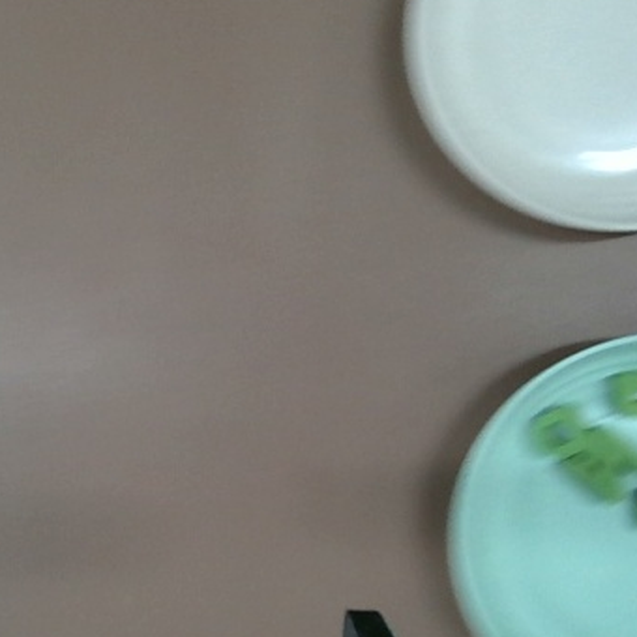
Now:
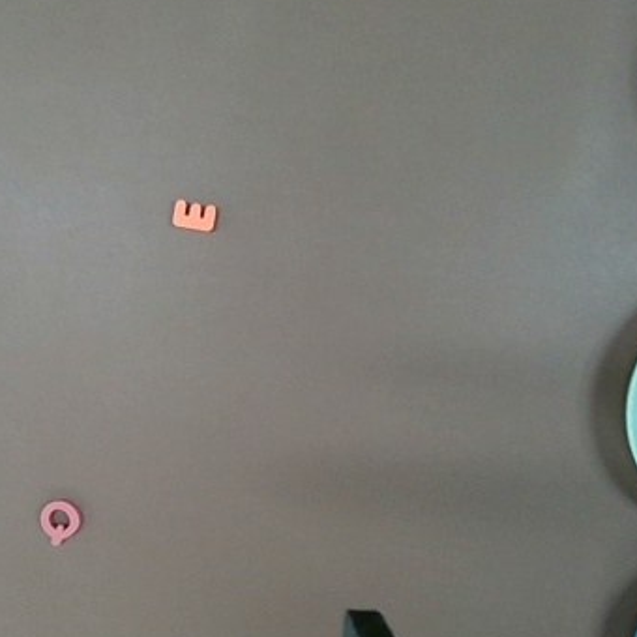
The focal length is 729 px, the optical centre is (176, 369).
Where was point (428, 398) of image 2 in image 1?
[197, 577]
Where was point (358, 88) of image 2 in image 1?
[30, 190]
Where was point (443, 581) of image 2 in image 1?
out of view
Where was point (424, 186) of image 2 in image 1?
[134, 297]
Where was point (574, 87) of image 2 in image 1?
[299, 133]
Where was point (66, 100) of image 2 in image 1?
out of view
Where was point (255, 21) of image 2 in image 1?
out of view
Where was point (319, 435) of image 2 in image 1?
out of view
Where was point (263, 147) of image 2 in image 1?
out of view
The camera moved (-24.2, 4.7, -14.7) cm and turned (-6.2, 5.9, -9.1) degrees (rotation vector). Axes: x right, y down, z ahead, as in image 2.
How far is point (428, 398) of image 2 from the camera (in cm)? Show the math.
Same point in image 1: (197, 577)
Lens distortion: small
With the camera's turn undone = (197, 577) rotated by (6.2, -5.9, 9.1) degrees = (96, 490)
Disparity in x = 96 - 428 = -332 px
Pixels from centre = 96 - 176 = -80 px
Depth = (focal length · move right - pixels from centre · move ahead) / disparity = (729 · (-24.2) - (-80) · (-14.7)) / (-332) = (-17641.8 - 1176) / (-332) = -18817.8 / (-332) = 56.7 cm
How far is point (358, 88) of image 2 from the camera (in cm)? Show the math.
Same point in image 1: (30, 190)
Lens distortion: small
With the camera's turn undone = (30, 190) rotated by (6.2, -5.9, 9.1) degrees = (-18, 70)
Disparity in x = -18 - 358 = -376 px
Pixels from centre = -18 - 176 = -194 px
Depth = (focal length · move right - pixels from centre · move ahead) / disparity = (729 · (-24.2) - (-194) · (-14.7)) / (-376) = (-17641.8 - 2851.8) / (-376) = -20493.6 / (-376) = 54.5 cm
